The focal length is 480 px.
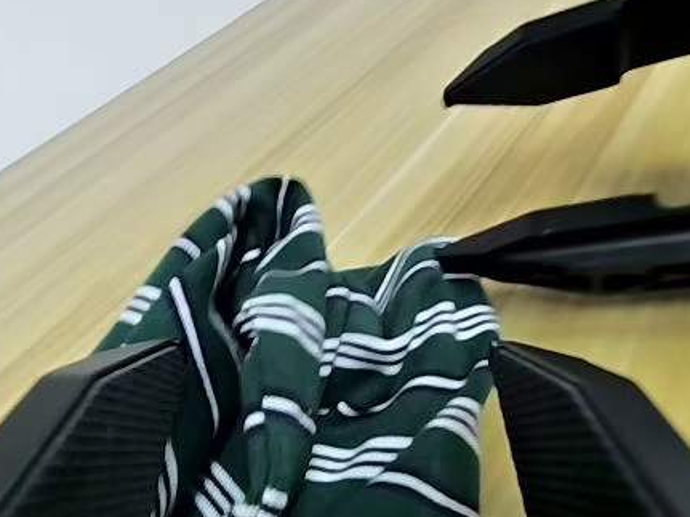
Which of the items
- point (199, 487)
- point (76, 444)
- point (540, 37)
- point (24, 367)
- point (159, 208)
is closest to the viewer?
point (76, 444)

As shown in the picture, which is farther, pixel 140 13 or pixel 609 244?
pixel 140 13

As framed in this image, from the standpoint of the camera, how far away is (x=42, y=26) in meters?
0.52

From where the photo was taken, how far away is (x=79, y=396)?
0.205ft

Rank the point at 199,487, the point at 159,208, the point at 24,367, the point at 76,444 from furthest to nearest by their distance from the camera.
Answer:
the point at 159,208
the point at 24,367
the point at 199,487
the point at 76,444

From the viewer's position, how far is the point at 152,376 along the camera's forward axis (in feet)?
0.26

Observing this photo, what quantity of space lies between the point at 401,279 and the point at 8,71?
1.753ft

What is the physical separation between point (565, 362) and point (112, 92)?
0.63m

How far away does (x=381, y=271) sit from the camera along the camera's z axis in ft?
0.57

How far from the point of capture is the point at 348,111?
0.35 metres

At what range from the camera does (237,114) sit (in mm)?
424

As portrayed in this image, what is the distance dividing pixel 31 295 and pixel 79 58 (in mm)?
356

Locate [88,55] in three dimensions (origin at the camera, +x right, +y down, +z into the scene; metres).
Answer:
(-0.287, -0.226, 0.554)

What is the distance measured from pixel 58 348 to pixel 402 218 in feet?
0.63

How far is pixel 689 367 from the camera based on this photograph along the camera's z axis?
0.435 ft

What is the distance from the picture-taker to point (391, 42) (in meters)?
0.43

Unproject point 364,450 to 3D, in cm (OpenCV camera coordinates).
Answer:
(0.5, 4.8, 11.7)

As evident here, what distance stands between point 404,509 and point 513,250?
0.274ft

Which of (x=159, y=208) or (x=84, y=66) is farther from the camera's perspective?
(x=84, y=66)

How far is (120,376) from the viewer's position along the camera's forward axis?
0.07 meters

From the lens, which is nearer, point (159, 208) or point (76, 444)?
point (76, 444)

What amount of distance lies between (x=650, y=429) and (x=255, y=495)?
0.08 metres

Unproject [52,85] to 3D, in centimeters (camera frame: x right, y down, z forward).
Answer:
(-32.0, -18.7, 53.4)
